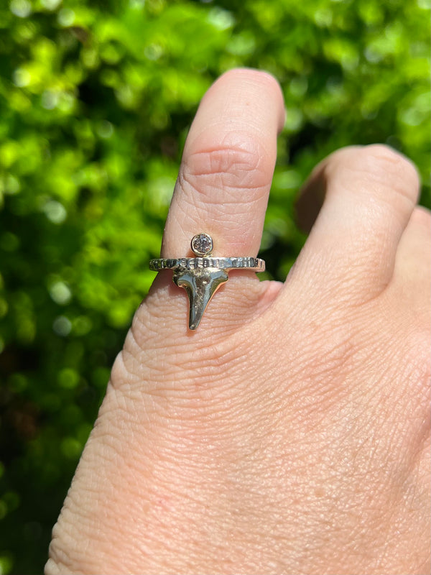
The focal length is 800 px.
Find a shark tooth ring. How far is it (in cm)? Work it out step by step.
Location: (202, 274)
Opposite edges: (175, 282), (261, 259)
Size in pixels = sqrt((261 - 175)**2 + (282 - 259)**2) = 89 px
Physical size ~ 1.5 cm
Depth = focal length * physical size / size in pixels = 800 * 1.5 / 89 = 13.5 cm
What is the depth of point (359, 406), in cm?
13.2
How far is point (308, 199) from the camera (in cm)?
17.2
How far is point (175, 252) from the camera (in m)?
0.138
